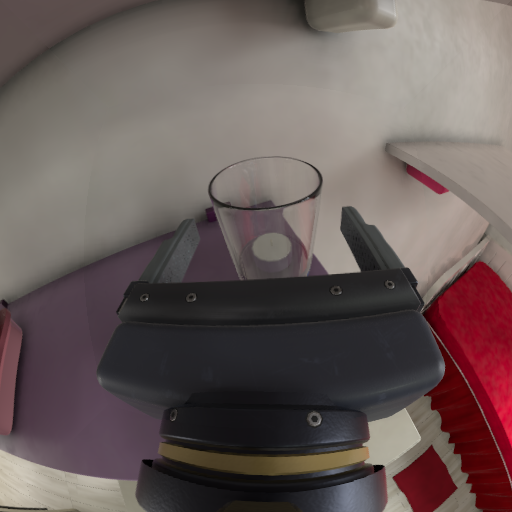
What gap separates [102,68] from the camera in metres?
0.115

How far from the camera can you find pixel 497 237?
946 mm

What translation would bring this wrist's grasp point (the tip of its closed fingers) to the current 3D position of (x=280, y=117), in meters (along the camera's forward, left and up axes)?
(0.055, -0.019, 0.135)

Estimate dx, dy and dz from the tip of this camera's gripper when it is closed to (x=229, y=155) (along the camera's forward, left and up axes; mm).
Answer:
(70, 39, 90)

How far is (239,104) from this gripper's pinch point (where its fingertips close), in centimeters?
14.2

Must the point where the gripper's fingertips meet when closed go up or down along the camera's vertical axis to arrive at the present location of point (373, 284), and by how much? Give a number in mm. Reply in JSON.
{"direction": "down", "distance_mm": 35}

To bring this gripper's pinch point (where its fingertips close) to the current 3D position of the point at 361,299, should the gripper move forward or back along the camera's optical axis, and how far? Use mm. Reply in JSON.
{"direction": "back", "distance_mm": 97}

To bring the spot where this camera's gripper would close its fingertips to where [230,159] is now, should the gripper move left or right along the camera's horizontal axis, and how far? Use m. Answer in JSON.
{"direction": "left", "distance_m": 0.039}

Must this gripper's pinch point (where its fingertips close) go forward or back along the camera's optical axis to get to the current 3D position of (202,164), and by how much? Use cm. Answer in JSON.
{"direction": "forward", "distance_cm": 6.7}

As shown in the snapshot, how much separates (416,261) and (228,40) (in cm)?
85.9

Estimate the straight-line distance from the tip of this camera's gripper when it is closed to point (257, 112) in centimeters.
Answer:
14.0

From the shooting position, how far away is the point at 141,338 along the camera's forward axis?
6.1 cm

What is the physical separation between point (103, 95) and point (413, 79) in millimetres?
428

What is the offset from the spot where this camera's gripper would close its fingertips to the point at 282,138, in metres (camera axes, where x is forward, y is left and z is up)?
(0.075, -0.023, 0.116)

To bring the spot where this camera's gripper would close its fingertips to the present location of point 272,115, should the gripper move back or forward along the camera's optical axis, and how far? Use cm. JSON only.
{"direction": "forward", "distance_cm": 5.1}

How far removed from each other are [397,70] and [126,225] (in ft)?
1.461

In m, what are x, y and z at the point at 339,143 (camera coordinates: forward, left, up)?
(0.263, -0.116, 0.157)

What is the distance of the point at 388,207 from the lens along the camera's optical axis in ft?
1.296

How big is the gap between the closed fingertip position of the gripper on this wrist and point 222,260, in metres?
0.081

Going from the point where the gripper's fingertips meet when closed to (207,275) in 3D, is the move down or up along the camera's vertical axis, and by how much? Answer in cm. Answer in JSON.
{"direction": "down", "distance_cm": 4.4}
